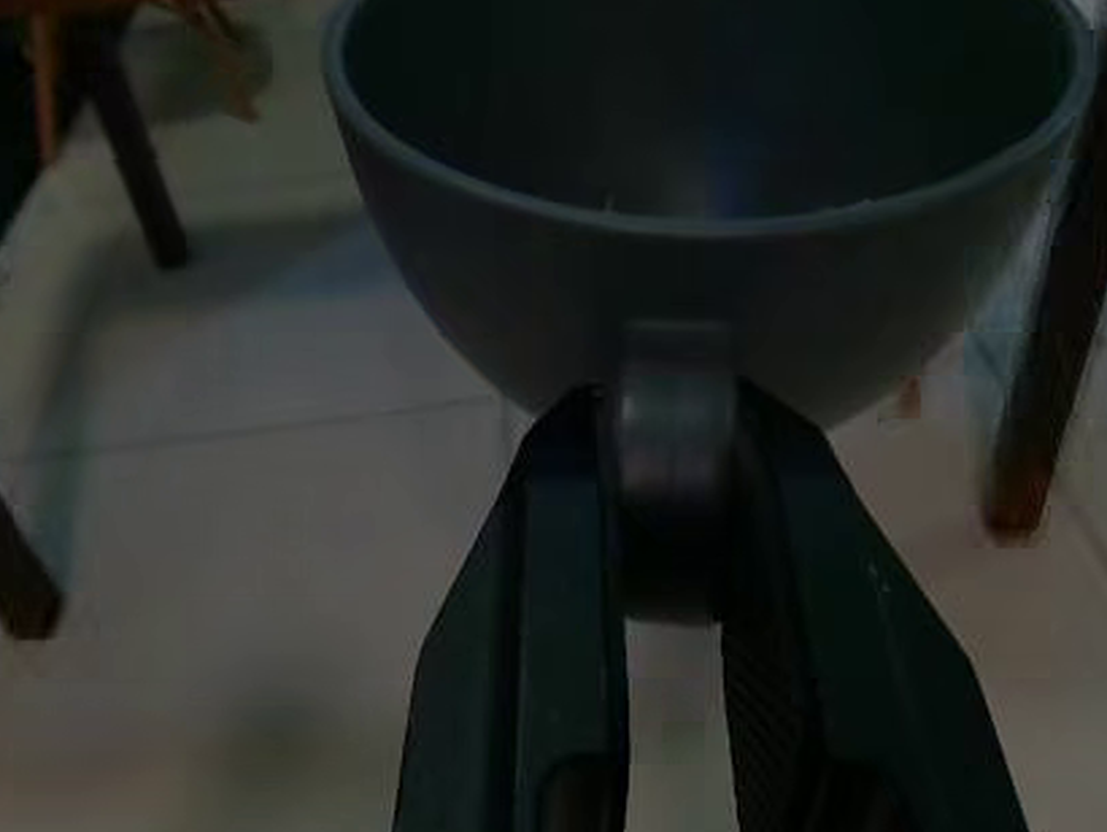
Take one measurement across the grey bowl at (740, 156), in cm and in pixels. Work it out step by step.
True size ≈ 7.4 cm
Opposite edges: (343, 142), (1060, 169)
Size in the image = √((1060 − 343)² + (169 − 142)²) = 718 px
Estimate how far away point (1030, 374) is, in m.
0.90
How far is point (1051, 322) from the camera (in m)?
0.86
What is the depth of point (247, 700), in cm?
91.8
